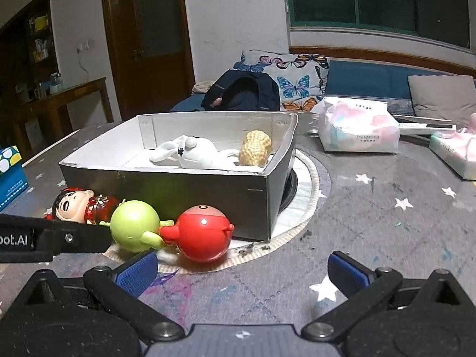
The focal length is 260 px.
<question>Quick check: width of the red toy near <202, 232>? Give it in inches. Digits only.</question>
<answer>1.9</answer>
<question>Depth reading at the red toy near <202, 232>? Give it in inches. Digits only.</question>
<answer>8.0</answer>
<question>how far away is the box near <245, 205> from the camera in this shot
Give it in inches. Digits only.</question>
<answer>8.9</answer>
